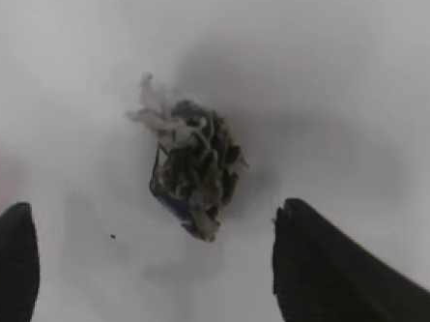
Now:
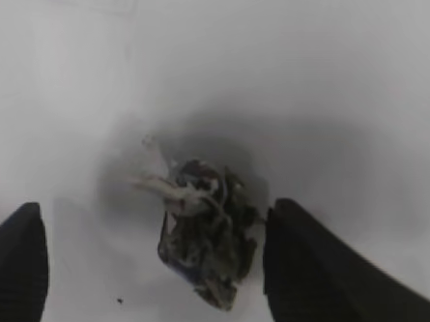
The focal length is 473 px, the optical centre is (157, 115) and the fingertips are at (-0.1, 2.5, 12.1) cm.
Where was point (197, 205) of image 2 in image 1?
[187, 137]
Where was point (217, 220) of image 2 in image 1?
[205, 153]
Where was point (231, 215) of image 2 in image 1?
[217, 149]
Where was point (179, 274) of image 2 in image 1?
[168, 208]
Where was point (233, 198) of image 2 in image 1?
[219, 136]
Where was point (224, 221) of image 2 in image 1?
[211, 154]
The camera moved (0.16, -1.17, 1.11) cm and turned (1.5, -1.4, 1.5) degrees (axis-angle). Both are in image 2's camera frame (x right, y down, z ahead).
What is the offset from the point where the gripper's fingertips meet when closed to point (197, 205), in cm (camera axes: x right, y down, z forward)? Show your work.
Same point in image 1: (187, 137)
Lens distortion: small
Corrected for the turn = (187, 137) rotated by (-1.5, 1.4, -1.5) degrees = (199, 149)
Parallax in y = 149 - 205 = -56 px
Pixels from centre = 149 - 115 = 34 px
Depth = (focal length * move down - pixels from centre * move ahead) / parallax = (473 * (-1.17) - 34 * 1.11) / (-56) = (-553.41 - 37.74) / (-56) = -591.15 / (-56) = 10.6 cm
Right of the camera = (x - centre x) * depth / focal length = (197 - 157) * 10.6 / 473 = 0.9 cm
Down from the camera = (y - centre y) * depth / focal length = (205 - 115) * 10.6 / 473 = 2.0 cm
Offset = (right, down, depth) - fingertips = (0.9, 2.0, 10.6) - (-0.1, 2.5, 12.1) = (1.0, -0.5, -1.5) cm
Between the fingers? maybe
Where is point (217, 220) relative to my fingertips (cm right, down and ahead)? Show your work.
Same point in image 1: (205, 153)
Lens distortion: small
Corrected for the turn = (205, 153) rotated by (-1.5, 1.4, -1.5) degrees = (218, 164)
Parallax in y = 164 - 220 = -56 px
Pixels from centre = 164 - 115 = 49 px
Depth = (focal length * move down - pixels from centre * move ahead) / parallax = (473 * (-1.17) - 49 * 1.11) / (-56) = (-553.41 - 54.39) / (-56) = -607.8 / (-56) = 10.9 cm
Right of the camera = (x - centre x) * depth / focal length = (217 - 157) * 10.9 / 473 = 1.4 cm
Down from the camera = (y - centre y) * depth / focal length = (220 - 115) * 10.9 / 473 = 2.4 cm
Offset = (right, down, depth) - fingertips = (1.4, 2.4, 10.9) - (-0.1, 2.5, 12.1) = (1.5, -0.1, -1.2) cm
Between the fingers? yes
